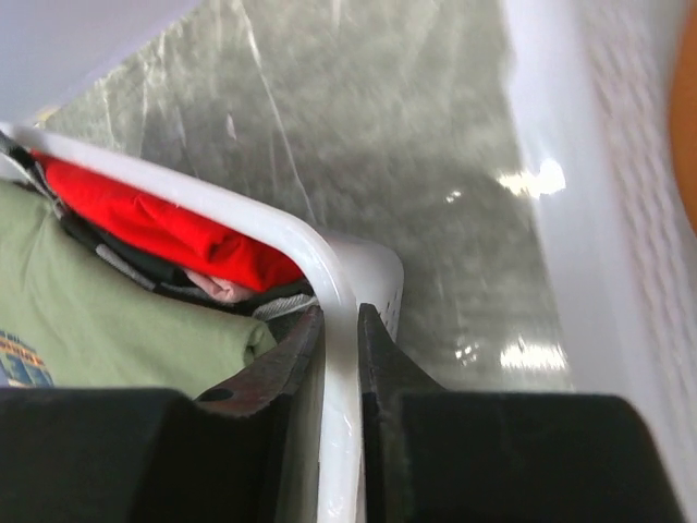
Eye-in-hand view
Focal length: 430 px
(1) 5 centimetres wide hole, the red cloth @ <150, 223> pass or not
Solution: yes
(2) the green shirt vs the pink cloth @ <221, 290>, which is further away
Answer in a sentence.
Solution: Of the green shirt and the pink cloth @ <221, 290>, the one with the larger depth is the green shirt.
